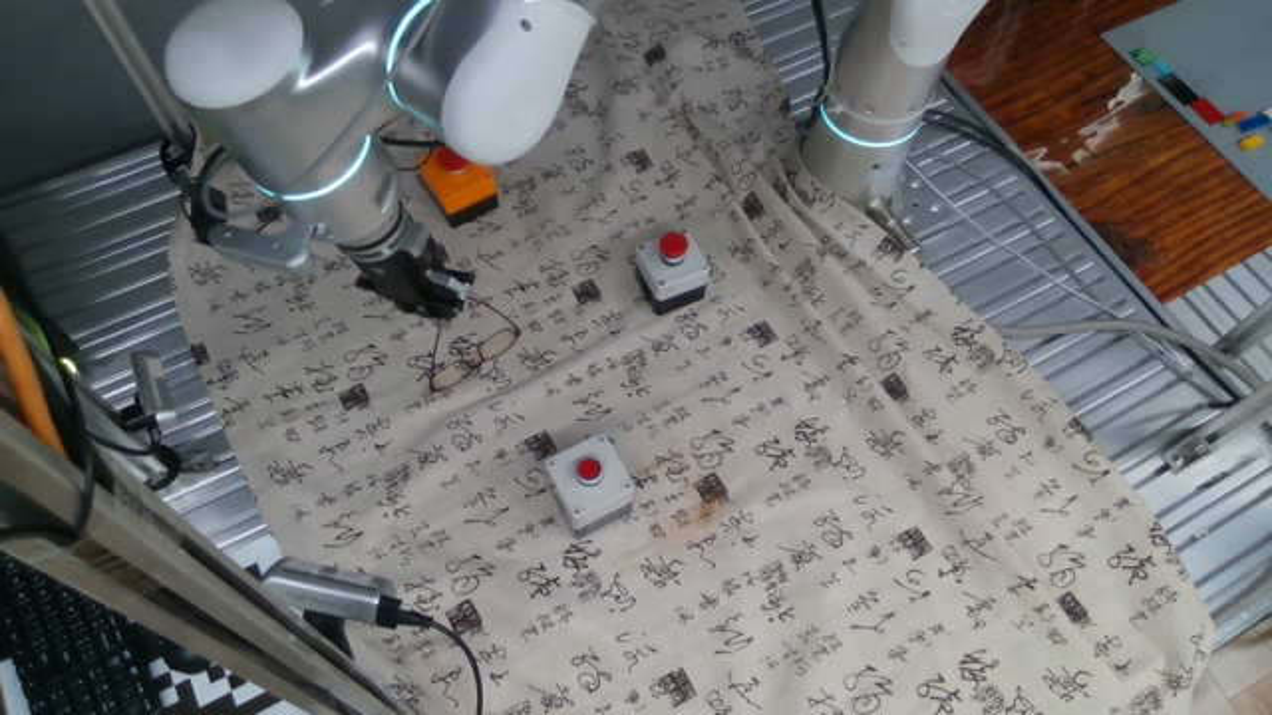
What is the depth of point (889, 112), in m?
1.030
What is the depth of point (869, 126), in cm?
105.3
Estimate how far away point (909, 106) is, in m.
1.026
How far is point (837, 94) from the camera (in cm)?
105.2
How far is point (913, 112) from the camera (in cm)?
104.0
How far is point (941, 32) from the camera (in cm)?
93.0
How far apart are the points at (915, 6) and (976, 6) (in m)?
0.083
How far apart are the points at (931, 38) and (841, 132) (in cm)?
17.0
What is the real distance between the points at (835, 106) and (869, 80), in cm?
7.0
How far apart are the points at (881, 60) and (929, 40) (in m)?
0.054
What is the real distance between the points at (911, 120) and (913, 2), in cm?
19.3
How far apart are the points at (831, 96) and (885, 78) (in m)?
0.087
